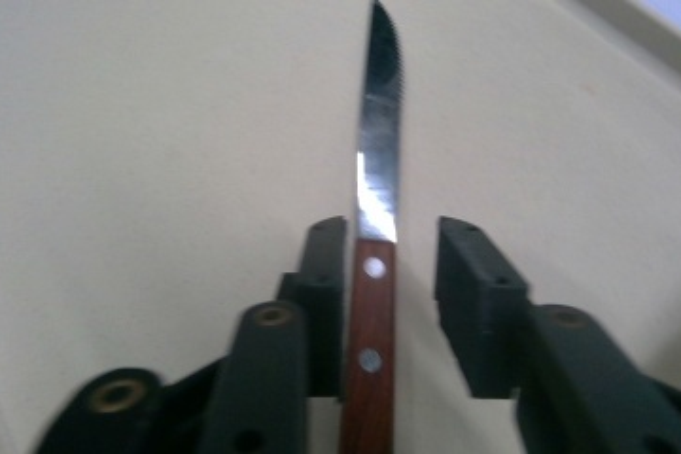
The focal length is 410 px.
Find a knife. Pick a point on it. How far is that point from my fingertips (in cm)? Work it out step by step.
Where the fingertips would meet: at (385, 250), depth ≈ 11.2 cm
Knife: at (383, 104), depth ≈ 15.6 cm
Forward = object depth − fingertip depth = 15.6 − 11.2 = 4.4 cm
Right of the fingertips ≈ 0.3 cm
Down from the fingertips ≈ -5.3 cm
Distance = √(forward² + right² + down²) = √(4.4² + 0.3² + (-5.3)²) = 6.9 cm
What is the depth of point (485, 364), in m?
0.075
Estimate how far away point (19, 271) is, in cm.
15.0
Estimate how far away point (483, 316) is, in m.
0.074
